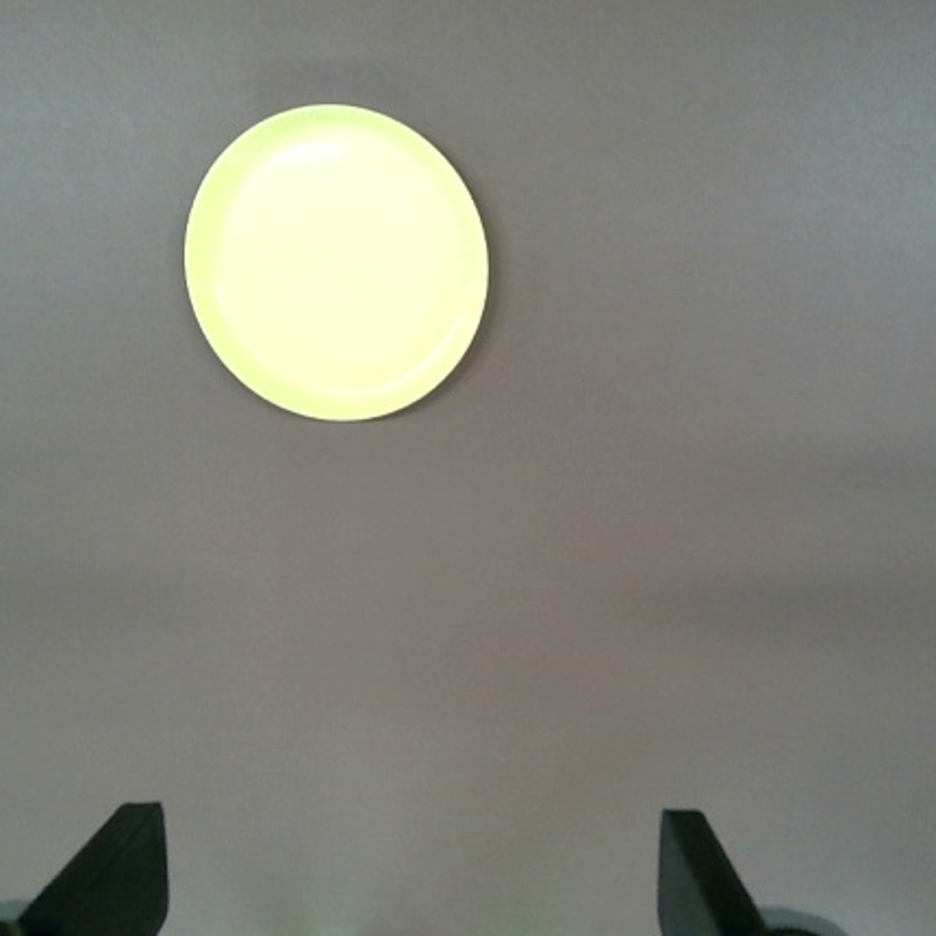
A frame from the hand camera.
Lining my fingers up with the yellow plate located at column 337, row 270 takes a sideways move of 7.3 centimeters to the left.
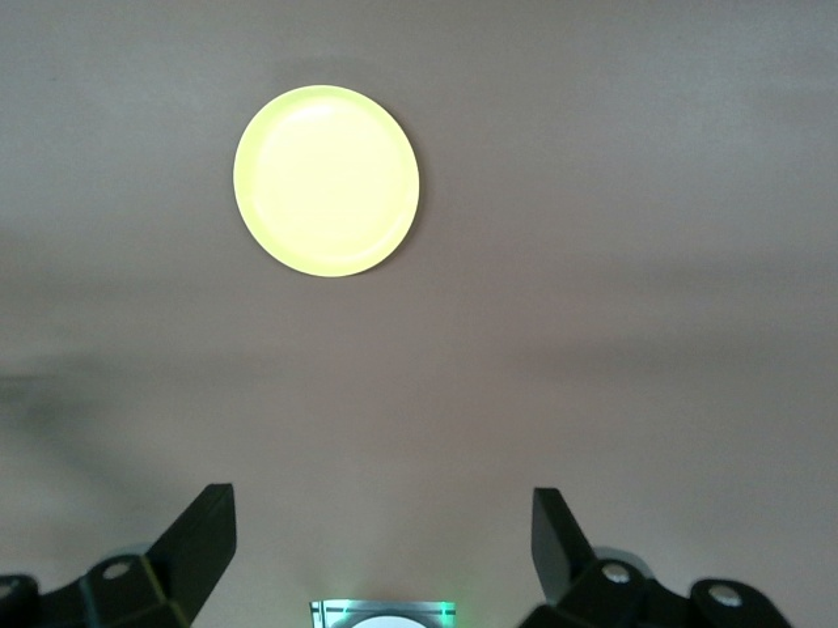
Lining my fingers up with the yellow plate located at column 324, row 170 takes a sideways move of 8.5 centimeters to the left.
